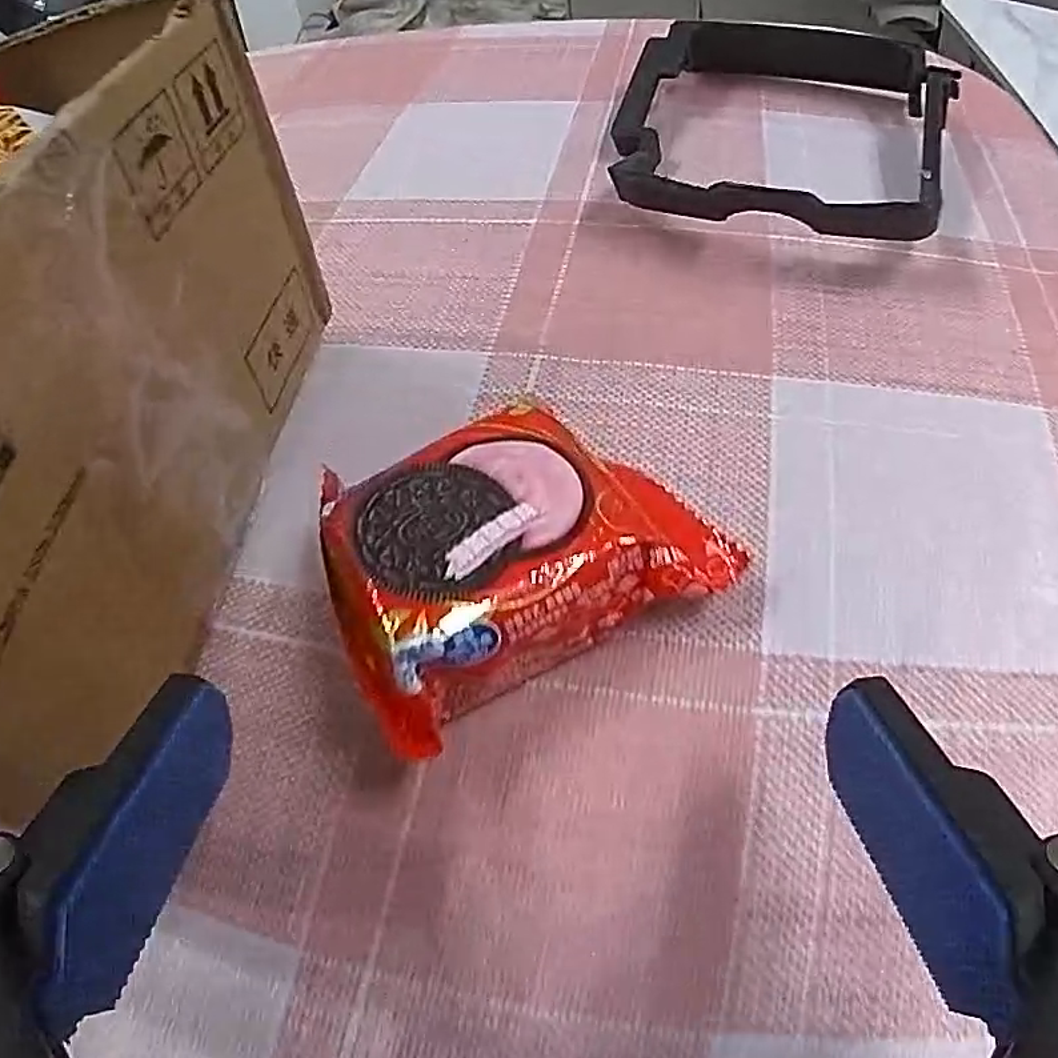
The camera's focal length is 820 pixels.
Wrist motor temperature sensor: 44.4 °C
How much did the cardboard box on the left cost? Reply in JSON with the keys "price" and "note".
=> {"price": null, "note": "The photo can't show what the box cost."}
In the real world, how wide is the glossy red crinkly cookie packet @ <504, 564> in cm? Digits only.
=> 7.8
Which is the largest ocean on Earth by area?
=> The Pacific Ocean
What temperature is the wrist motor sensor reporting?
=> 44.4 °C
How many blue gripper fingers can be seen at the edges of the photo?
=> There are two blue gripper fingers.
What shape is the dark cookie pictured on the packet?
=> Round, like a disc
